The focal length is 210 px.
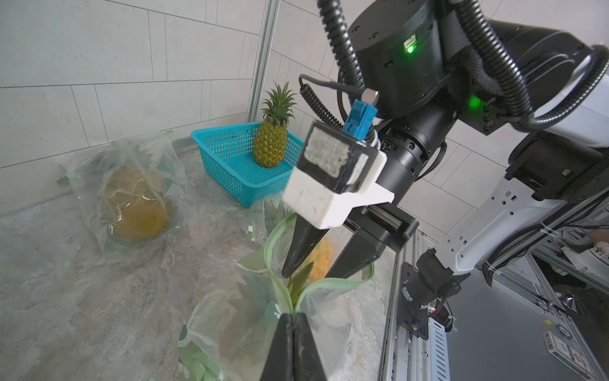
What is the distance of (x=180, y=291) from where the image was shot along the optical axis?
37.7 centimetres

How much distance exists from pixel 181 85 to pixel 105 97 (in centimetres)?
17.9

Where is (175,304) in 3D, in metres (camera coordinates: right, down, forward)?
(-0.203, 0.166, 0.360)

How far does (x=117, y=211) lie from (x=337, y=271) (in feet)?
1.171

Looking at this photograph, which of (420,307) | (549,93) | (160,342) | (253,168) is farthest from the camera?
(253,168)

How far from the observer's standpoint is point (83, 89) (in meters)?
0.403

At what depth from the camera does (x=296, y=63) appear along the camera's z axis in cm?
73.4

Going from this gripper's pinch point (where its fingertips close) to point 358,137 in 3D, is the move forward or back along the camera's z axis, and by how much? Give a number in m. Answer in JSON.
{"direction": "forward", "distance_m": 0.021}

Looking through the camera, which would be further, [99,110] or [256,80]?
[256,80]

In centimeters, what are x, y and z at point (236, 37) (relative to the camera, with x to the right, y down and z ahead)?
(-17.7, -45.2, 63.5)

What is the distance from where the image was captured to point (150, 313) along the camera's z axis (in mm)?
340

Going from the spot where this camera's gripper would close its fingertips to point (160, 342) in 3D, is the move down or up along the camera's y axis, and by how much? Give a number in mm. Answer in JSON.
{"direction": "down", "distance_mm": 150}

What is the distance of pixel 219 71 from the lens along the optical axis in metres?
0.647

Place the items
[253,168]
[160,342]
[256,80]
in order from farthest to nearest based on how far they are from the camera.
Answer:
[256,80], [253,168], [160,342]

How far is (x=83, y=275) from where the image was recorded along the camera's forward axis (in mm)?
347

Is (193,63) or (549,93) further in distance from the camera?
(193,63)

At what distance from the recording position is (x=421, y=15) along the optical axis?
139 millimetres

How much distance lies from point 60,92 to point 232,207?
14.54 inches

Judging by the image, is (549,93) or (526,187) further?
(526,187)

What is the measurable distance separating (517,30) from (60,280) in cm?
61.7

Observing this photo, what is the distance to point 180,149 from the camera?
25.96 inches

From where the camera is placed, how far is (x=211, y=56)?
59.7 centimetres

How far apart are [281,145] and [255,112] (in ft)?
0.845

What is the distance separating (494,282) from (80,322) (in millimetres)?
1049

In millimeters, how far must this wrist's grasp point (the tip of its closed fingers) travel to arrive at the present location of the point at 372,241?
99

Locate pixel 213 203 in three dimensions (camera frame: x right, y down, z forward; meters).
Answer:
(-0.212, 0.011, 0.547)

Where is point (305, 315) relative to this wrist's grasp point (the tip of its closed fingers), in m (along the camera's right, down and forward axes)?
(0.004, -0.004, -0.005)
